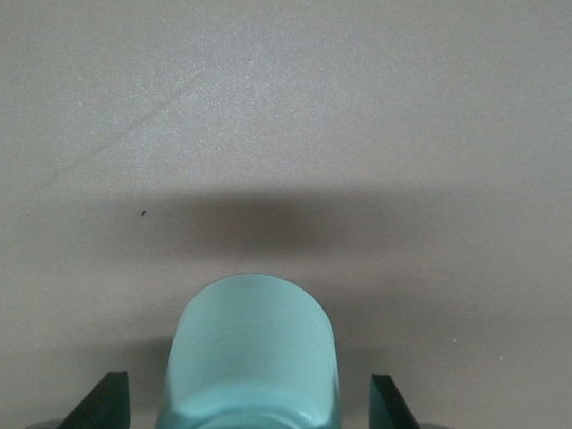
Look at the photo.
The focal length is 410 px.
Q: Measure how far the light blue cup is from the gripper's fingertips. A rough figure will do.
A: approx. 6 cm
